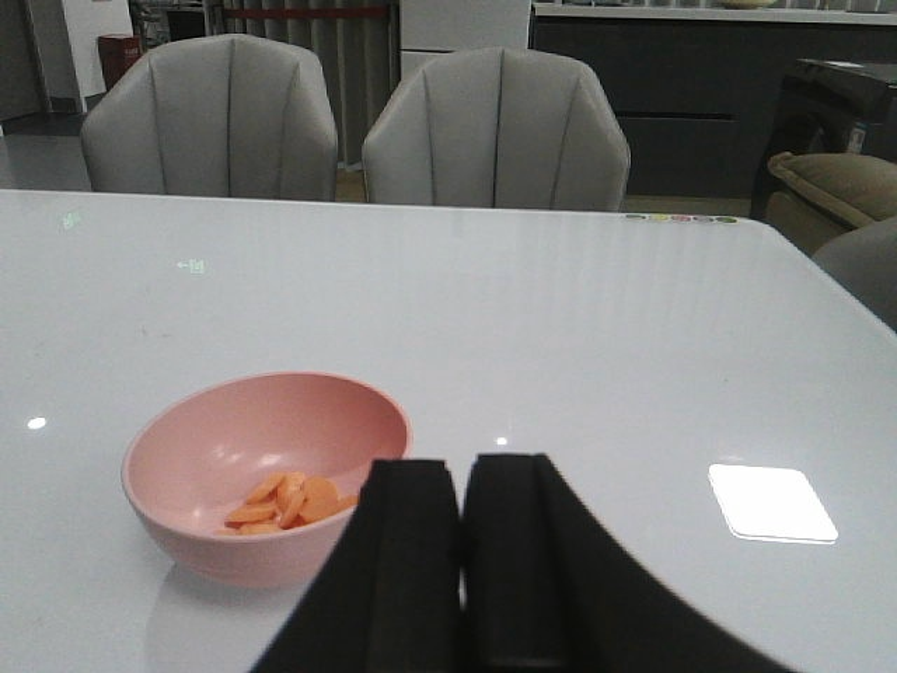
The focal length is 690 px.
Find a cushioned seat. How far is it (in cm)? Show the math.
Location: (222, 115)
Edges: (92, 110), (333, 119)
Size in pixels = √((333 - 92)² + (119 - 110)²) = 241 px
Physical size ≈ 44.0 cm
Depth = focal length × physical size / size in pixels = 690 × 44.0 / 241 = 126.0 cm
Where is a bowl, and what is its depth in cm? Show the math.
Location: (191, 466)
Edges: (181, 564), (326, 373)
Size in pixels = √((326 - 181)² + (564 - 373)²) = 240 px
Physical size ≈ 12.6 cm
Depth = focal length × physical size / size in pixels = 690 × 12.6 / 240 = 36.2 cm
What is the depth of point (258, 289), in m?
0.656
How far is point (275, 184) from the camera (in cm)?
134.4
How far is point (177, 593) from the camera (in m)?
0.325
